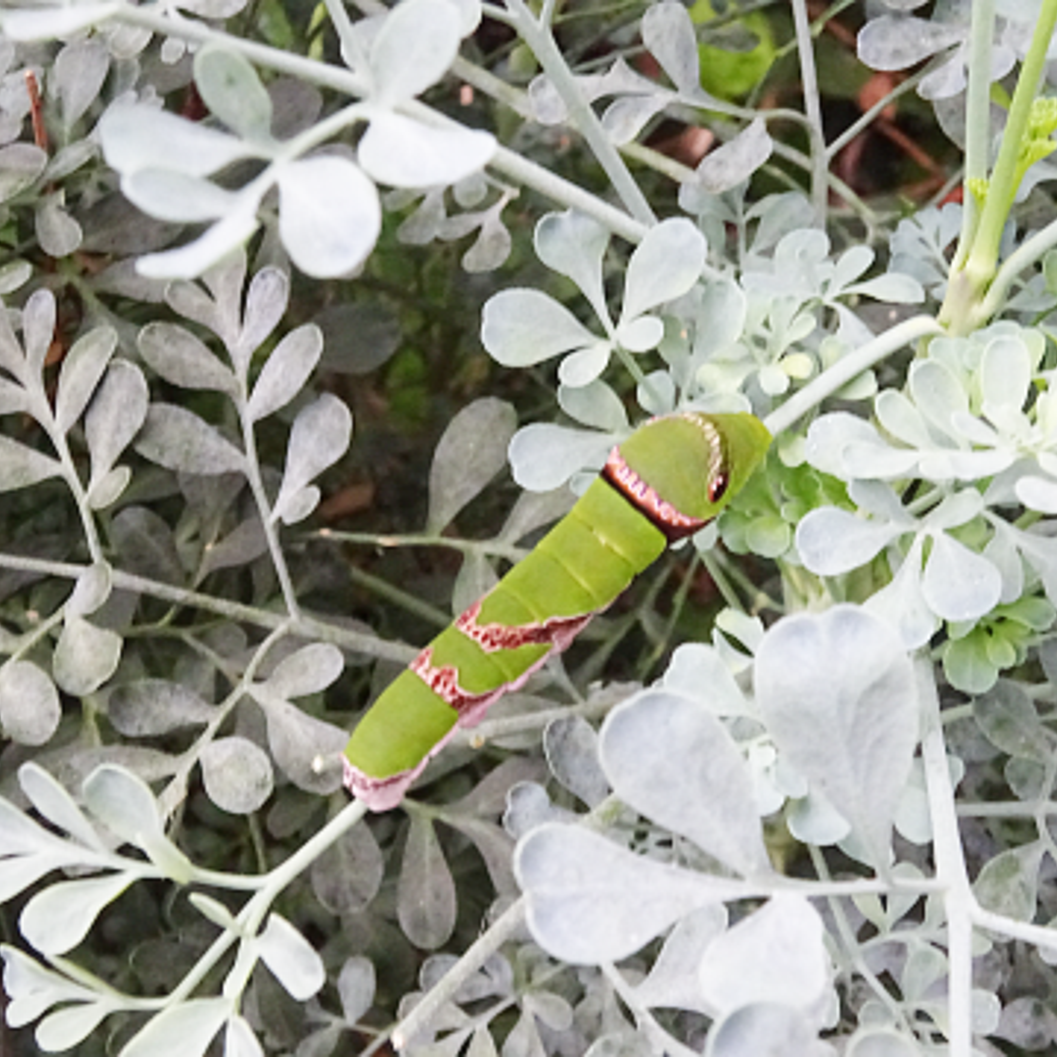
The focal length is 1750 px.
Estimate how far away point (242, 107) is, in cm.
11.6
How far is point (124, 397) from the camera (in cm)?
16.3
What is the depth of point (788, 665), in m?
0.113
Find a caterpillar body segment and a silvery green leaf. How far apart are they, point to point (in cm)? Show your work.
Caterpillar body segment: pixel (553, 591), depth ~ 15.8 cm
Silvery green leaf: pixel (844, 714), depth ~ 11.4 cm
Difference across the image ~ 2.1 cm
Depth difference = 15.8 - 11.4 = 4.4 cm
Distance = sqrt(difference across the image**2 + depth difference**2) = sqrt(2.1**2 + 4.4**2) = 4.9 cm
